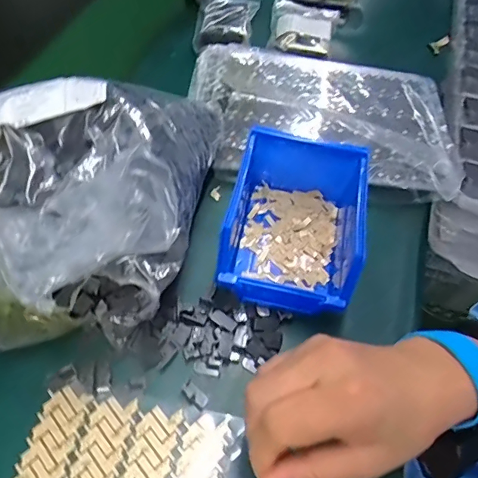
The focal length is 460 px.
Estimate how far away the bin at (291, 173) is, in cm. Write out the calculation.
Edges: (291, 135), (292, 312)
Real size ≈ 15.1 cm
Apparent size = √((292 - 291)² + (312 - 135)²) = 177 px
Depth = focal length · real size / apparent size = 460 · 15.1 / 177 = 39.2 cm
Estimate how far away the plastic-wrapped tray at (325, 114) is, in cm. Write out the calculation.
Edges: (189, 95), (448, 129)
Real size ≈ 27.8 cm
Apparent size = √((448 - 189)² + (129 - 95)²) = 261 px
Depth = focal length · real size / apparent size = 460 · 27.8 / 261 = 49.0 cm
